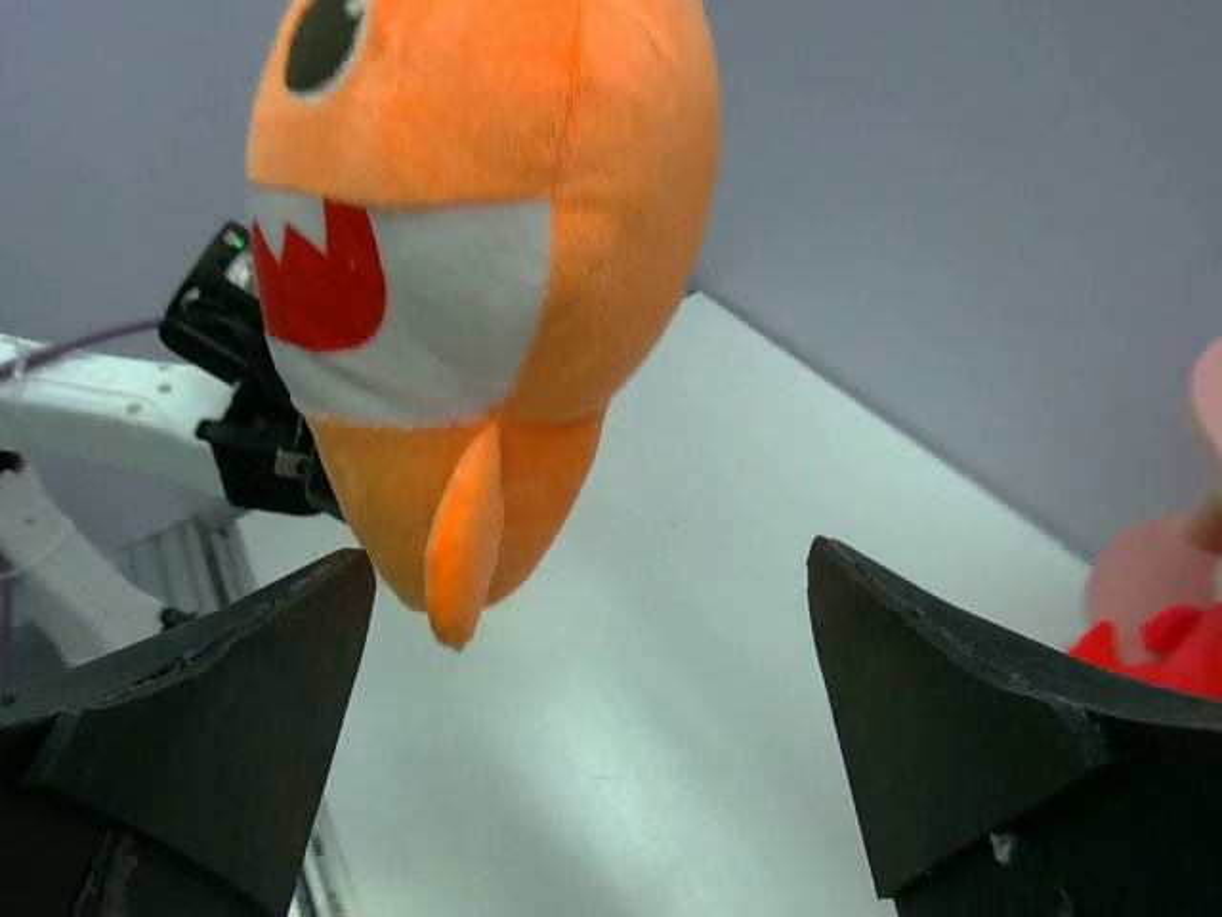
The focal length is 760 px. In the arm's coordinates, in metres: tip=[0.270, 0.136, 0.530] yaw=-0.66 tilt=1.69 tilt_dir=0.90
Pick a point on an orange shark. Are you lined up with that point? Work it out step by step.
Orange shark: pixel (485, 172)
Going straight down, the gripper lands: below the picture
Error right in the picture ≈ -0.010 m
Error up in the picture ≈ 0.031 m
Picture right, in the arm's axes = (cos(yaw), sin(yaw)) = (cos(-0.66), sin(-0.66)) = (0.790, -0.613)
Picture up, in the arm's axes = (-sin(yaw), cos(yaw)) = (0.613, 0.790)
Move = error right × picture right + error up × picture up = -0.010 × (0.790, -0.613) + 0.031 × (0.613, 0.790) = (0.011, 0.031) m
Goal = tip + move = (0.270, 0.136) + (0.011, 0.031) = (0.281, 0.167) m
Distance to move = √(0.011² + 0.031²) = 0.033 m
Lined up (within 0.02 m)? 0.033 ≥ 0.02, so no
